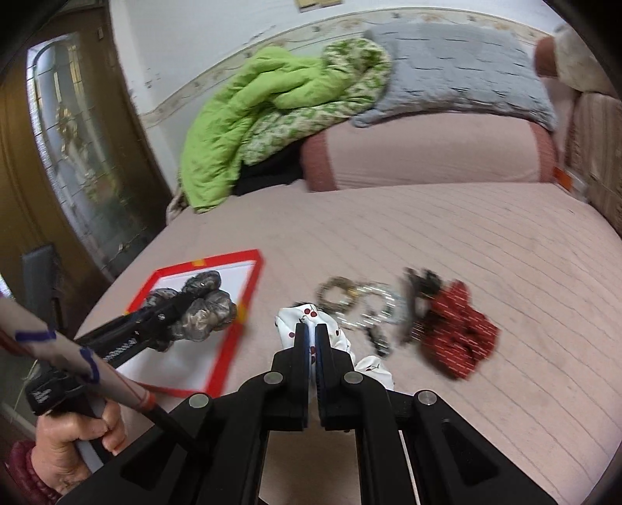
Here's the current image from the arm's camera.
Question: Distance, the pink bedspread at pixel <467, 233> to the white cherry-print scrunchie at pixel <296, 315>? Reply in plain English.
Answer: The distance is about 14 inches.

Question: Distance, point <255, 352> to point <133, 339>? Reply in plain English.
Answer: My estimate is 6 inches.

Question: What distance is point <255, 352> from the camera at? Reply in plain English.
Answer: Estimated at 11 inches.

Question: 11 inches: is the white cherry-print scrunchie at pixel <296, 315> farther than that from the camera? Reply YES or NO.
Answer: NO

